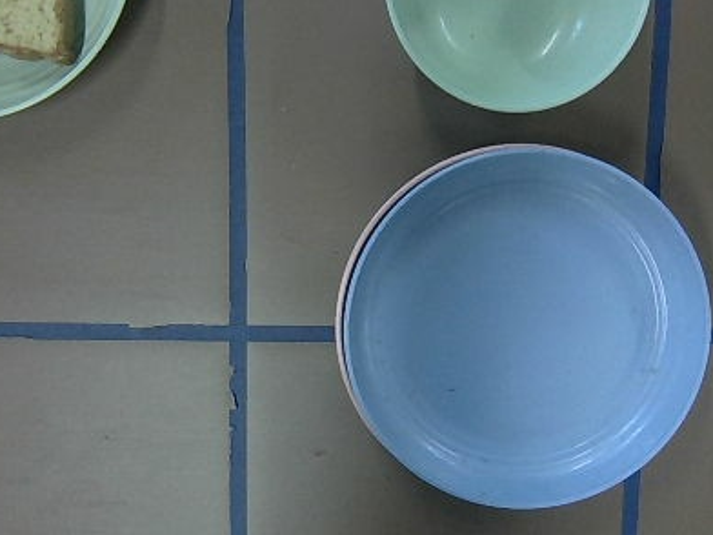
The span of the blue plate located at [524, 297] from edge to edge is 20.3 centimetres.
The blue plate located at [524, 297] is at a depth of 49.3 centimetres.
